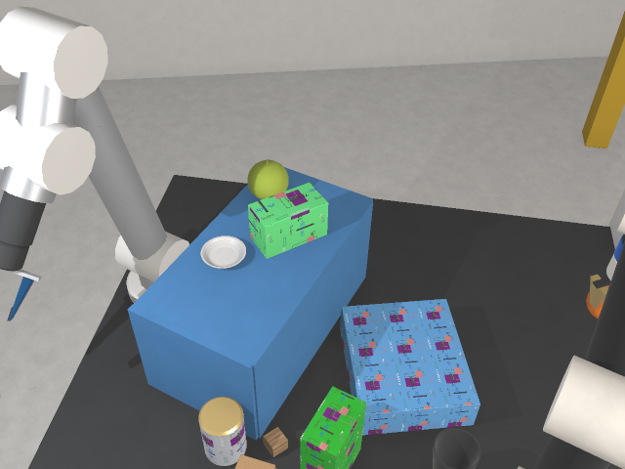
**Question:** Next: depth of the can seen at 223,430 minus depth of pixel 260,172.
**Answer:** -19 centimetres

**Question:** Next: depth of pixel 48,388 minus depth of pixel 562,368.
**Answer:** 103 centimetres

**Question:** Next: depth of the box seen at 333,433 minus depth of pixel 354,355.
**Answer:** -21 centimetres

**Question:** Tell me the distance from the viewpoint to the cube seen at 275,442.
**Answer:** 117 centimetres

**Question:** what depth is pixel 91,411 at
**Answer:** 125 centimetres

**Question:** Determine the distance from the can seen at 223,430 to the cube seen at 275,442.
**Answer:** 12 centimetres

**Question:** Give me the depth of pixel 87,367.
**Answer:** 131 centimetres

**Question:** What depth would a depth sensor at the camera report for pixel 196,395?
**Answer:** 121 centimetres

